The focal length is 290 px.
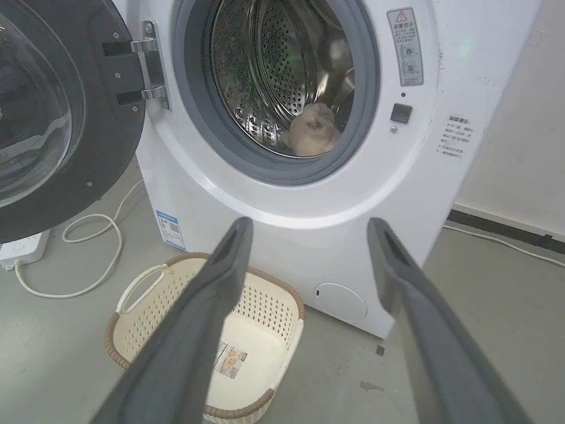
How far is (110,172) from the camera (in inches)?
20.53

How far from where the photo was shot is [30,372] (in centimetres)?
55.8

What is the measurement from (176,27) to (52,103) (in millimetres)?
204

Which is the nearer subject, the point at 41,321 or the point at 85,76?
the point at 85,76

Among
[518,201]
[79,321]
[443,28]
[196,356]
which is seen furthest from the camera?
[518,201]

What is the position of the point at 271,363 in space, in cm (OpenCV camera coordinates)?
(-2.2, 30.1, 57.2)

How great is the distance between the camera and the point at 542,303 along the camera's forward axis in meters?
0.678

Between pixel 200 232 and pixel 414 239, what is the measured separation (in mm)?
465

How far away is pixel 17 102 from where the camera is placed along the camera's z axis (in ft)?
1.189

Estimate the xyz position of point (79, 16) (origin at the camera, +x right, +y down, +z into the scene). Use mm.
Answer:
(-273, -263, 386)

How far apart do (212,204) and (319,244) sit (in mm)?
237

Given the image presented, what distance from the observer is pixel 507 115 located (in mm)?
703

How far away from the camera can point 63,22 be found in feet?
1.247

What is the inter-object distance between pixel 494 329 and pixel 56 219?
926 millimetres

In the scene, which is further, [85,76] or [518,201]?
[518,201]

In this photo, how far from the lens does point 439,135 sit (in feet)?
1.059

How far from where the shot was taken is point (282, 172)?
494 mm

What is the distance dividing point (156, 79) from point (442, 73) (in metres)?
0.442

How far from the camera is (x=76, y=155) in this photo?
1.548 ft

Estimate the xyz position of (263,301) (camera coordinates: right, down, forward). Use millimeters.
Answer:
(-39, 184, 592)

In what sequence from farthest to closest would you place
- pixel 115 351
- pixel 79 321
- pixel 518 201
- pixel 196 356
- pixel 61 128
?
1. pixel 518 201
2. pixel 79 321
3. pixel 115 351
4. pixel 61 128
5. pixel 196 356

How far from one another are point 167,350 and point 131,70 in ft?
1.704
